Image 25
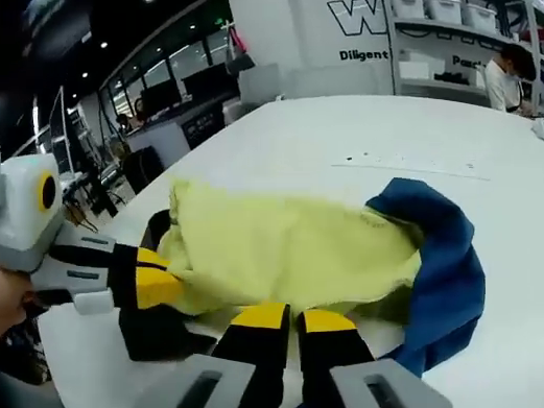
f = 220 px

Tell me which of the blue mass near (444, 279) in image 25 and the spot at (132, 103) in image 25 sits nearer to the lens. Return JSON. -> {"estimate": "blue mass near (444, 279) in image 25"}
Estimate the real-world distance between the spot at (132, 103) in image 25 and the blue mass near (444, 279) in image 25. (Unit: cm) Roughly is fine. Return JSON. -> {"estimate_cm": 566}
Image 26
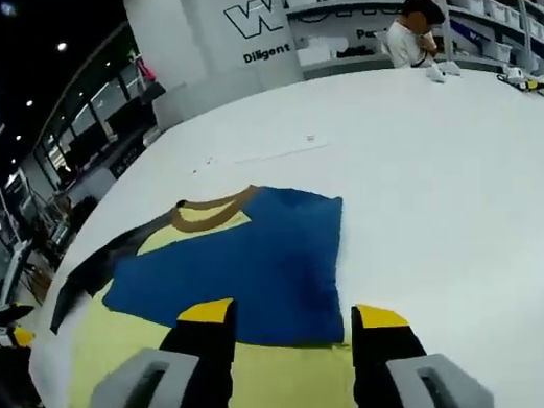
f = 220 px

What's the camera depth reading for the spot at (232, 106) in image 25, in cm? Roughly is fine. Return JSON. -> {"estimate_cm": 199}
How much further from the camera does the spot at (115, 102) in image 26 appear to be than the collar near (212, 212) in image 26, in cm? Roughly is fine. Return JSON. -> {"estimate_cm": 244}
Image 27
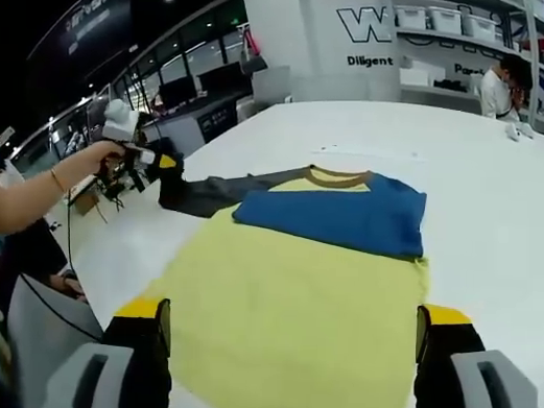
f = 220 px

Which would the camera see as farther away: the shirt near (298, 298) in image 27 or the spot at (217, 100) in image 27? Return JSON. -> {"estimate": "spot at (217, 100) in image 27"}
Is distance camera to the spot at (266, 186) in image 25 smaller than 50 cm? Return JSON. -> {"estimate": true}
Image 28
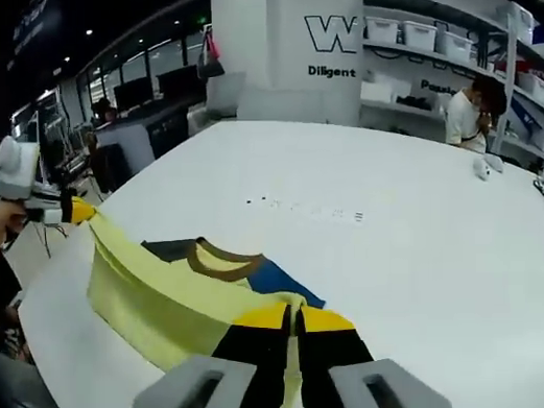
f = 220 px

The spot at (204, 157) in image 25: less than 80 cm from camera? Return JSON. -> {"estimate": true}
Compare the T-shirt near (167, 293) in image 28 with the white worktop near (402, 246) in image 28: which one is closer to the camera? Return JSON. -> {"estimate": "T-shirt"}
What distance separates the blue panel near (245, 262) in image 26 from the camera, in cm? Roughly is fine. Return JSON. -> {"estimate_cm": 20}
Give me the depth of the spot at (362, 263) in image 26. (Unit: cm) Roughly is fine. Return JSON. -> {"estimate_cm": 17}
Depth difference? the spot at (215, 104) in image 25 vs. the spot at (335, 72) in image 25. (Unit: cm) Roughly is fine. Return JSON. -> {"estimate_cm": 123}
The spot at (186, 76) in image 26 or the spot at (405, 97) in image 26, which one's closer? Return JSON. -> {"estimate": "spot at (405, 97) in image 26"}
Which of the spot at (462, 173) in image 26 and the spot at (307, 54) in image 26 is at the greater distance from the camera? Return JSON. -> {"estimate": "spot at (307, 54) in image 26"}
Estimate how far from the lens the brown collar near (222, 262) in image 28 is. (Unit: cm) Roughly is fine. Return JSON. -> {"estimate_cm": 34}
